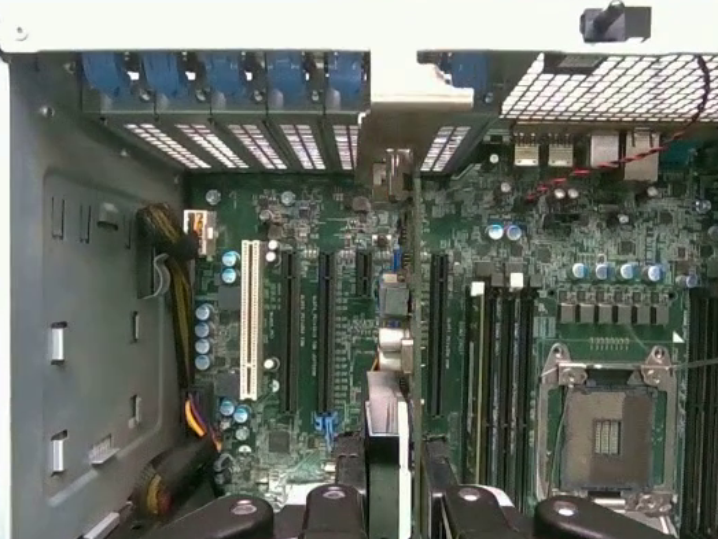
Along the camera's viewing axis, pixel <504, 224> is 299 millimetres out.
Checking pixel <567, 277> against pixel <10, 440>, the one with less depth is pixel <10, 440>.
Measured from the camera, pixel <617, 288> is 296 millimetres away.
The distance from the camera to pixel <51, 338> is 179 millimetres.
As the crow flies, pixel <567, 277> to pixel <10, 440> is 263 millimetres.
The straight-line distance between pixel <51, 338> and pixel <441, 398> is 193 millimetres.
